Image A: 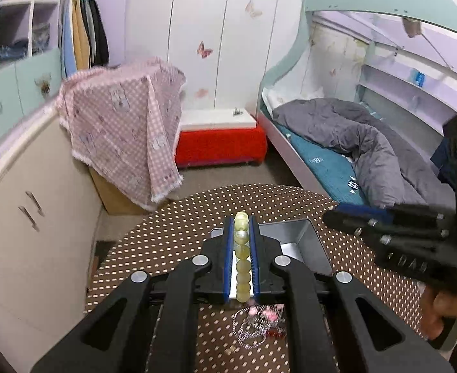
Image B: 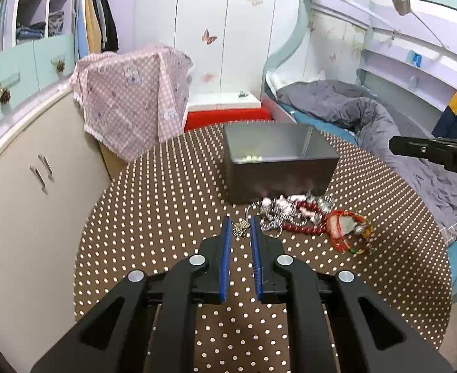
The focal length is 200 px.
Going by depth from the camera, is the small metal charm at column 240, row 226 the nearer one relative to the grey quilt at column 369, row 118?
yes
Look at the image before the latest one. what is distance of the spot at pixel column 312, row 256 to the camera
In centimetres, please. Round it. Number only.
25
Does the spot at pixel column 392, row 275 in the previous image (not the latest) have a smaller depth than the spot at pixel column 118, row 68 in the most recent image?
yes
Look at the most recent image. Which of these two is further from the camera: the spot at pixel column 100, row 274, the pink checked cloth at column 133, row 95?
pink checked cloth at column 133, row 95
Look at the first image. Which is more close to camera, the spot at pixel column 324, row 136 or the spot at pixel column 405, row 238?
spot at pixel column 405, row 238
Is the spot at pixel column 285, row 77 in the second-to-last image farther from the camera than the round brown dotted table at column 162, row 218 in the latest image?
yes
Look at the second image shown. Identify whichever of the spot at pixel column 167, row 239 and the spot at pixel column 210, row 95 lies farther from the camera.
spot at pixel column 210, row 95
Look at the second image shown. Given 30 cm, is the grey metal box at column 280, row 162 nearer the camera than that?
yes
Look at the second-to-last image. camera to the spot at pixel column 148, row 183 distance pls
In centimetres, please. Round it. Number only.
97
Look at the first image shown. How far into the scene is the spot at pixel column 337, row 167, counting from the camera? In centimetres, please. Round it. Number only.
99
